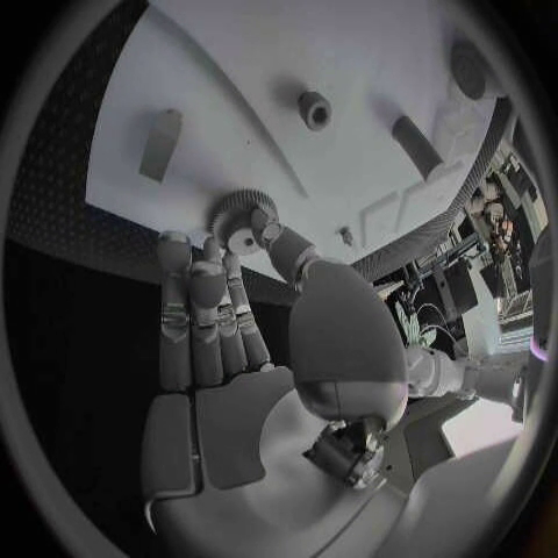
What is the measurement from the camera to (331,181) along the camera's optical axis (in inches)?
4.26

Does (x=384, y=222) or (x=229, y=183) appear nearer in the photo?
(x=229, y=183)

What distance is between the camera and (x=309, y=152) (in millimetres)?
83

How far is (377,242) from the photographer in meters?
0.247

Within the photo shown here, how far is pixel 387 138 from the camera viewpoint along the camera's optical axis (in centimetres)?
7.7

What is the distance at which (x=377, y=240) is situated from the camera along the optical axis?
0.234 metres

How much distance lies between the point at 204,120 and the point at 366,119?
3.88 inches

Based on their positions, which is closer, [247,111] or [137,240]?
[247,111]

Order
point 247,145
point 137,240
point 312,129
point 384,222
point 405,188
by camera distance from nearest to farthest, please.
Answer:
1. point 312,129
2. point 247,145
3. point 137,240
4. point 405,188
5. point 384,222

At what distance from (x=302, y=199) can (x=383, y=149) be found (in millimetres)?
76

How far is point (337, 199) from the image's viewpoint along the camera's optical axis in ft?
0.458

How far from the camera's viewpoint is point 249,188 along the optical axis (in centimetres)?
11.0

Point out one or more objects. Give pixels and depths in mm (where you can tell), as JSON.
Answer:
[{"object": "board", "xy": [231, 70]}, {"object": "gear", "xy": [237, 220], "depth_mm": 117}, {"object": "rod", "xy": [414, 144]}, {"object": "peg", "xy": [314, 107], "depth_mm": 48}]

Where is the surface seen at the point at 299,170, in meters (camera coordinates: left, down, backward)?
(-0.016, -0.057, -0.092)

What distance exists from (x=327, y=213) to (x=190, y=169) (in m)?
0.133

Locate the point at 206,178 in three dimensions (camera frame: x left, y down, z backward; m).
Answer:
(0.046, -0.055, -0.092)

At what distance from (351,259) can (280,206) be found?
0.739ft

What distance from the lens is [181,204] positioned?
10.1 centimetres
